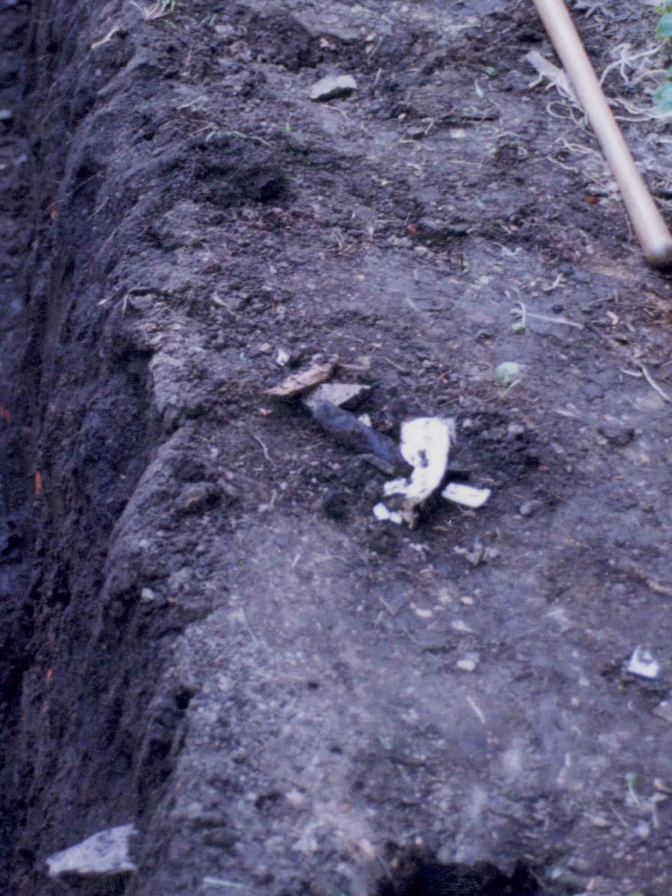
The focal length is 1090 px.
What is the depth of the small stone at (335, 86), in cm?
243.9
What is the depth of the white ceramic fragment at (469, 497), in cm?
167.9
